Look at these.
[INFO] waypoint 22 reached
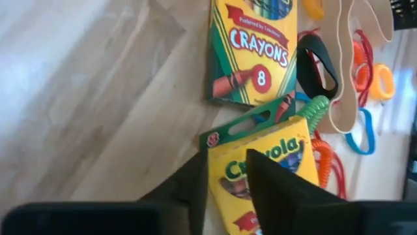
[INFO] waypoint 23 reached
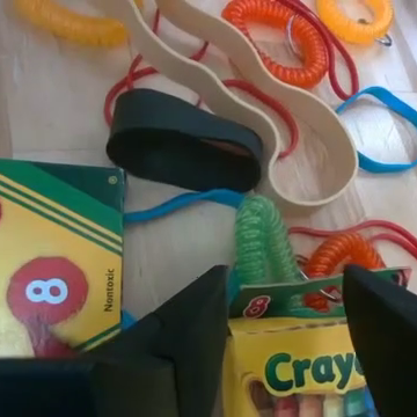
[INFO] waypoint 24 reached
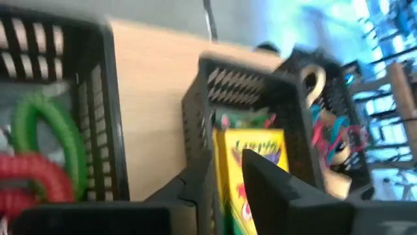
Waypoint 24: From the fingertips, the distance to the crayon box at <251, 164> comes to 0.024 meters.
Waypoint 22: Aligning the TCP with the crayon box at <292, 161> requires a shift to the right.
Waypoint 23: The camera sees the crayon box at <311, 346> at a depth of 0.109 meters.
